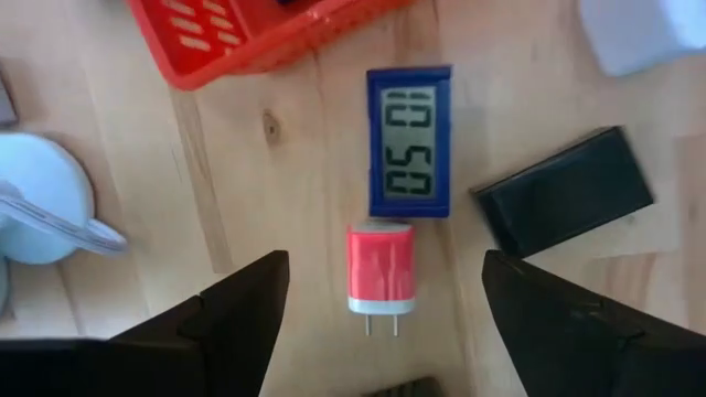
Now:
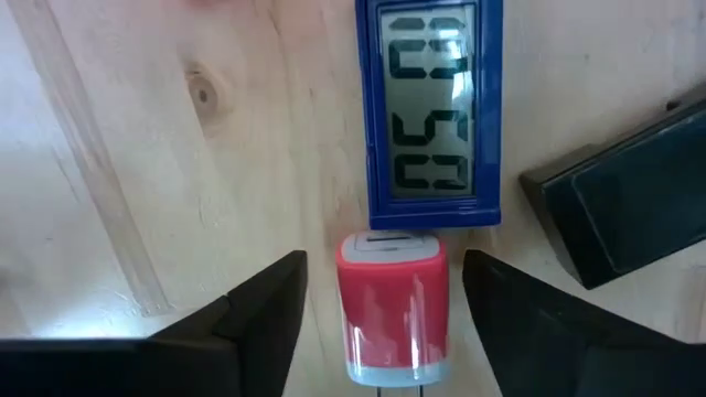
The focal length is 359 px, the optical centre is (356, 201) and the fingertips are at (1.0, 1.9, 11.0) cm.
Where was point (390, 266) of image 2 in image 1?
[379, 235]
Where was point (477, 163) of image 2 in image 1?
[435, 178]
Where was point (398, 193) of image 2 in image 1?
[388, 195]
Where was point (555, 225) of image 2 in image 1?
[485, 220]
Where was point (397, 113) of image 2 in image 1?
[389, 146]
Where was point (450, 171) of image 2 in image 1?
[420, 183]
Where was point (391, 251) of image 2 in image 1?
[380, 228]
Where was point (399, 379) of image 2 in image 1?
[382, 309]
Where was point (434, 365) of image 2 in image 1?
[405, 301]
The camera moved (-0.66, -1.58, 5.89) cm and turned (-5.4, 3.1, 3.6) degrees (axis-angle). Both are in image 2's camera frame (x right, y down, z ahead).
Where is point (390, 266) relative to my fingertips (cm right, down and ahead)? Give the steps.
Match in image 1: (379, 235)
Lens distortion: small
With the camera's turn undone = (379, 235) rotated by (5.4, -3.1, -3.6) degrees = (361, 200)
Parallax in y = 200 - 266 = -66 px
Pixels from centre = 200 - 201 = -1 px
Depth = (focal length · move down - pixels from centre · move ahead) / parallax = (359 · (-1.58) - (-1) · 5.89) / (-66) = (-567.22 - (-5.89)) / (-66) = -561.33 / (-66) = 8.5 cm
Right of the camera = (x - centre x) · depth / focal length = (390 - 356) · 8.5 / 359 = 0.8 cm
Down from the camera = (y - centre y) · depth / focal length = (266 - 201) · 8.5 / 359 = 1.5 cm
From the fingertips = (right, down, depth) - fingertips = (0.8, 1.5, 8.5) - (1.0, 1.9, 11.0) = (-0.2, -0.4, -2.5) cm
Between the fingers? maybe
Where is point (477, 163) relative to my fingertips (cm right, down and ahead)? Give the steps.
Match in image 1: (435, 178)
Lens distortion: small
With the camera's turn undone = (435, 178) rotated by (5.4, -3.1, -3.6) degrees = (413, 140)
Parallax in x = 413 - 477 = -64 px
Pixels from centre = 413 - 356 = 57 px
Depth = (focal length · move right - pixels from centre · move ahead) / parallax = (359 · (-0.66) - 57 · 5.89) / (-64) = (-236.94 - 335.73) / (-64) = -572.67 / (-64) = 8.9 cm
Right of the camera = (x - centre x) · depth / focal length = (477 - 356) · 8.9 / 359 = 3.0 cm
Down from the camera = (y - centre y) · depth / focal length = (163 - 201) · 8.9 / 359 = -0.9 cm
From the fingertips = (right, down, depth) - fingertips = (3.0, -0.9, 8.9) - (1.0, 1.9, 11.0) = (2.0, -2.8, -2.1) cm
Between the fingers? no
